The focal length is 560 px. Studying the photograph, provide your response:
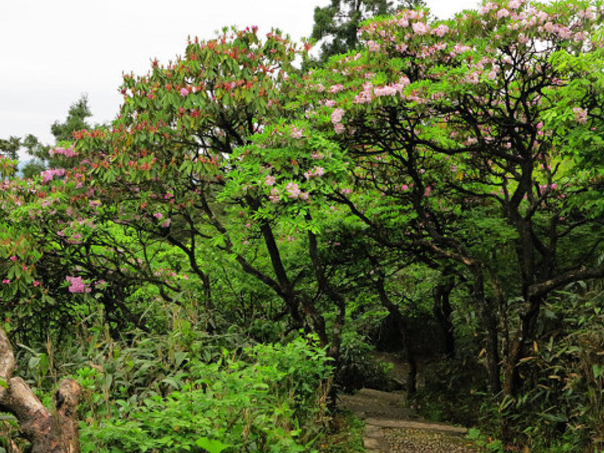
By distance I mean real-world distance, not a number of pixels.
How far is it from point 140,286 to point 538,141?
590cm

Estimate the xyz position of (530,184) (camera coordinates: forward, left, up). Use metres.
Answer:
(6.09, -2.52, 0.46)

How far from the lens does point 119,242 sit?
856 centimetres

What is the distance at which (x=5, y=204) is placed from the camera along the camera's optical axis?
6.97 m

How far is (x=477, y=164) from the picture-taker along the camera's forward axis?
7.23 metres

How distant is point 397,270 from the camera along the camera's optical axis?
8485mm

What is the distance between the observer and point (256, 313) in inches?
331

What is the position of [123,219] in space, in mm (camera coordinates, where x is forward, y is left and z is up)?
(7621, 2387, 89)

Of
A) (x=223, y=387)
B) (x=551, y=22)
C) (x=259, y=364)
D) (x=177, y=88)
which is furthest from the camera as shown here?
(x=177, y=88)

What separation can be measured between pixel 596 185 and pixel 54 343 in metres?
7.13

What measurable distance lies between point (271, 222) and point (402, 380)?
777 cm

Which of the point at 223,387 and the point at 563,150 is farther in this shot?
the point at 563,150

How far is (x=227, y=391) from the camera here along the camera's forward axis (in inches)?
134

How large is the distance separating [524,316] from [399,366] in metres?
8.57

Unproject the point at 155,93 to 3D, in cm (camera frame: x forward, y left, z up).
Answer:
(659, 169, 154)

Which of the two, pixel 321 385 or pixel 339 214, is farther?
pixel 339 214

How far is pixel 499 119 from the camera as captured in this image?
6.16 meters

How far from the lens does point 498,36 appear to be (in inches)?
221

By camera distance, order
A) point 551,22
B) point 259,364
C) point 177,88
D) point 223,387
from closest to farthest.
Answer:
point 223,387 < point 259,364 < point 551,22 < point 177,88

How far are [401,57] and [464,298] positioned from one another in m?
4.12

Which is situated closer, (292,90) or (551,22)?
(551,22)

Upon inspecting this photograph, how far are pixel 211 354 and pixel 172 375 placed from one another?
77cm

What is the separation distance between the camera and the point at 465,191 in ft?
22.9
